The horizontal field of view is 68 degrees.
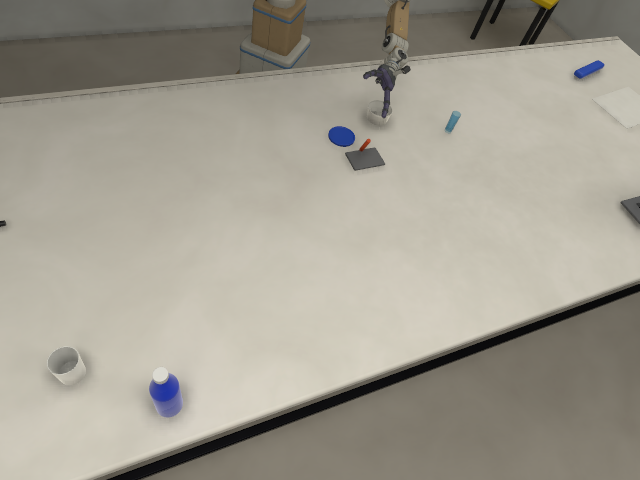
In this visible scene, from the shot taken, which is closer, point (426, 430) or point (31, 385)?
point (31, 385)

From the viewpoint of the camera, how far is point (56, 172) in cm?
149.1

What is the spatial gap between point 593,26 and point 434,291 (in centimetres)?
367.4

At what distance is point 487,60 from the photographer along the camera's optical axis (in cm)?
230.1

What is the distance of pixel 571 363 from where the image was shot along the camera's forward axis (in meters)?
2.267

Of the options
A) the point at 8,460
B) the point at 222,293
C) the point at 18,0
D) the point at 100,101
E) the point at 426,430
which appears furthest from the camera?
the point at 18,0

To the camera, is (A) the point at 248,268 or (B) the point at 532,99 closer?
(A) the point at 248,268

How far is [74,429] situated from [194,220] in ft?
2.146

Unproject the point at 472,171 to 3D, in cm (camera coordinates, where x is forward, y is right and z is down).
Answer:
(182.4, 58.9, -26.5)

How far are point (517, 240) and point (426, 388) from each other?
803mm

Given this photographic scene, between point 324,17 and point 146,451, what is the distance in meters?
3.363

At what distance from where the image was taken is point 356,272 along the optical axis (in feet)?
4.813

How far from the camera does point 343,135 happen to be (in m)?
1.806

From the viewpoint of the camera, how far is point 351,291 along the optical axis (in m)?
1.425

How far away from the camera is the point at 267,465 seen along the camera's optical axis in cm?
178.9

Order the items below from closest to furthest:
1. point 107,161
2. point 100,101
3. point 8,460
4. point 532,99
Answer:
point 8,460
point 107,161
point 100,101
point 532,99

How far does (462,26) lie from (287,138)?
2.902 meters

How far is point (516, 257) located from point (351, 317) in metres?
0.648

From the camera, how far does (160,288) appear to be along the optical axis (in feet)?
4.347

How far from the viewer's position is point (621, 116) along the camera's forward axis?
221.2 cm

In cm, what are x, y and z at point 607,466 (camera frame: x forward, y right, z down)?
(201.0, 122.4, 96.4)

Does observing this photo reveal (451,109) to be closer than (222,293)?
No

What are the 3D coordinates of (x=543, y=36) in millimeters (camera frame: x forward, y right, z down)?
(4071, 1927, -1755)
